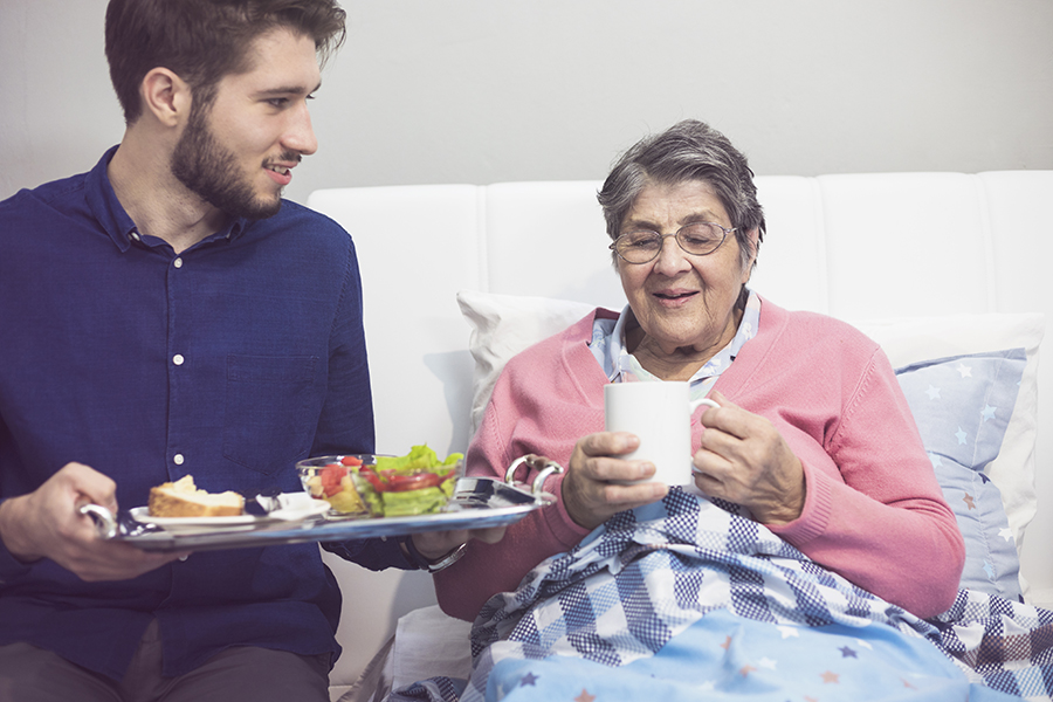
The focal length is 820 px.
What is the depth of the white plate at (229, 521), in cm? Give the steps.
Opposite edges: (134, 521), (327, 512)
Actual size ≈ 20.7 cm
Size in pixels = √((327 - 134)² + (521 - 512)²) = 193 px
Distance from the camera = focal length · actual size / size in pixels = 820 · 20.7 / 193 = 87.9 cm
